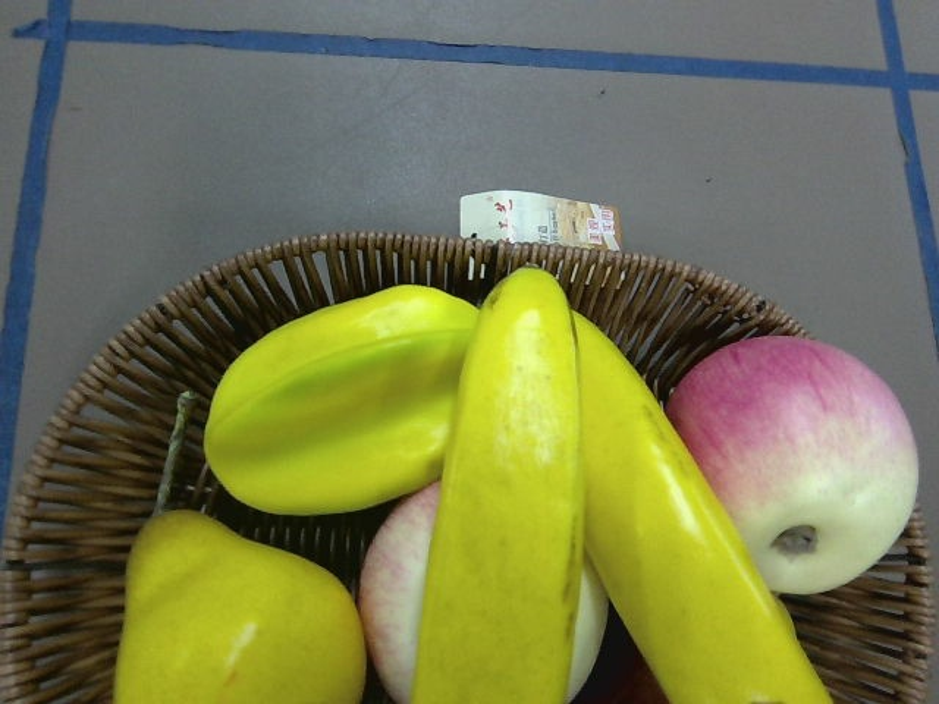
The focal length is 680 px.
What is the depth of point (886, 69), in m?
0.345
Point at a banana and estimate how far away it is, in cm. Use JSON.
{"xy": [506, 543], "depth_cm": 16.3}
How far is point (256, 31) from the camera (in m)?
0.303
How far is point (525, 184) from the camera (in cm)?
30.4
